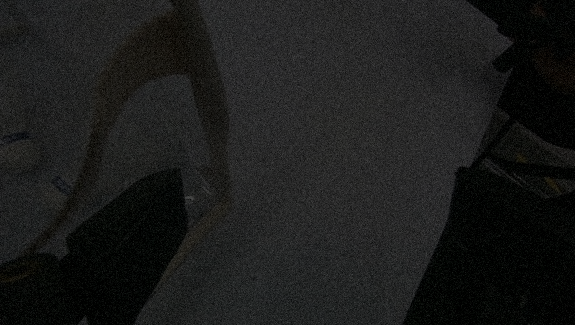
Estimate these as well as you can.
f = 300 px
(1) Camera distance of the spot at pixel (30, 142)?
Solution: The camera is 195 mm from the spot at pixel (30, 142).
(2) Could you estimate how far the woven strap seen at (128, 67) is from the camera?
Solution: It's about 73 mm away.
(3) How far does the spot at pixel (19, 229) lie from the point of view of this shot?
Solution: Somewhere near 194 mm.
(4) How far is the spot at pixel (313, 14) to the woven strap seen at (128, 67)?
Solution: 365 mm
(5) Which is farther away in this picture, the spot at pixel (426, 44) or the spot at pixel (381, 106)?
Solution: The spot at pixel (426, 44).
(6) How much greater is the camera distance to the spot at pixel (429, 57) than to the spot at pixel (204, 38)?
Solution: Approximately 342 mm.
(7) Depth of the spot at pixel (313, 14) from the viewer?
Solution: That's 387 mm.
